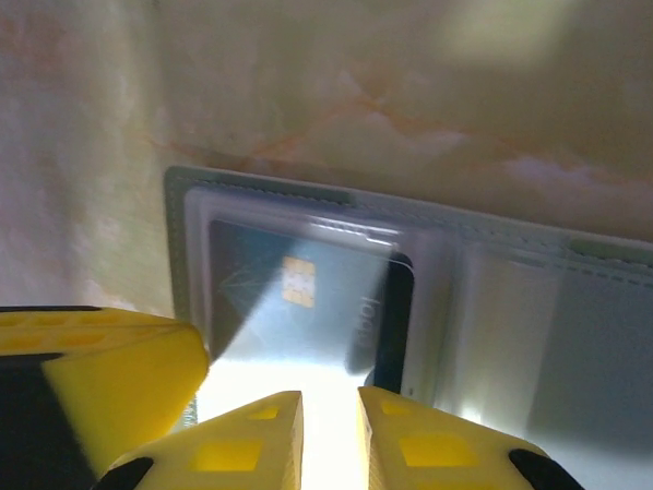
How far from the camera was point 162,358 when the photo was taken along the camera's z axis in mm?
106

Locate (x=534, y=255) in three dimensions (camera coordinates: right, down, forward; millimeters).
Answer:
(37, 2, 76)

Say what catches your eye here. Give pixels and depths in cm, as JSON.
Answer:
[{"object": "teal credit card", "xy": [297, 297], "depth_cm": 9.8}]

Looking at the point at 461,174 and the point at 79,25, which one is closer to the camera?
the point at 461,174

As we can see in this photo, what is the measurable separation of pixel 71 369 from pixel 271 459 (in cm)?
5.1

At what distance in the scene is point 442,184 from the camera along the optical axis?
8.5cm

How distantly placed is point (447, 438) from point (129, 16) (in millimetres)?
137

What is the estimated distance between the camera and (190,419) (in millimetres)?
139

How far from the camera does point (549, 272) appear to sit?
2.92 inches

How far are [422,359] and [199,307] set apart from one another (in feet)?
0.209

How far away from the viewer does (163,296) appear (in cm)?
14.9

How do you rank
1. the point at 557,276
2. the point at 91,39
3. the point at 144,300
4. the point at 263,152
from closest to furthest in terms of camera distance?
the point at 557,276 → the point at 263,152 → the point at 91,39 → the point at 144,300

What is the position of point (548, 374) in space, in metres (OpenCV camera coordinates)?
(0.040, 0.024, 0.077)

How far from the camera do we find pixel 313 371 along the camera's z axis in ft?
0.332

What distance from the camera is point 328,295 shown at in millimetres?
93

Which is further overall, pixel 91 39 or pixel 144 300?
pixel 144 300

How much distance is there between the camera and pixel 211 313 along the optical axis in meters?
0.116

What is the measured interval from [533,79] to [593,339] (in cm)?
4.5
